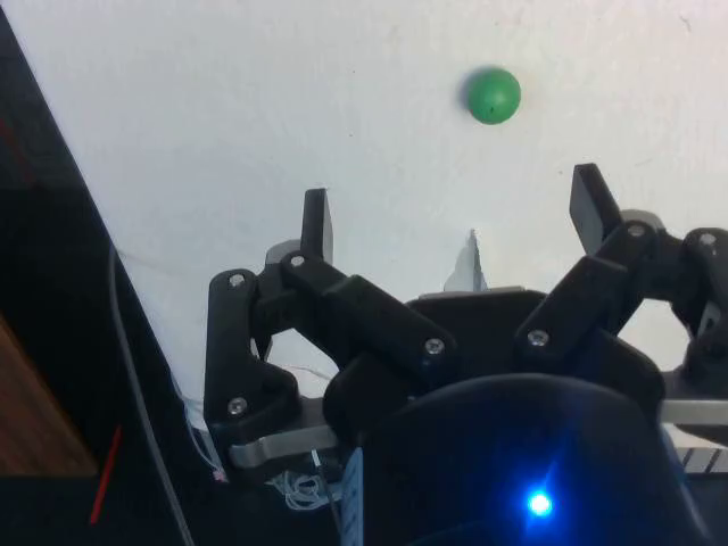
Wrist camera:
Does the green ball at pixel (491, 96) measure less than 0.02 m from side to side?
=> No
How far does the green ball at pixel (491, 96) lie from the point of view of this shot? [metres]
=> The range from the camera to the green ball at pixel (491, 96) is 0.549 m.
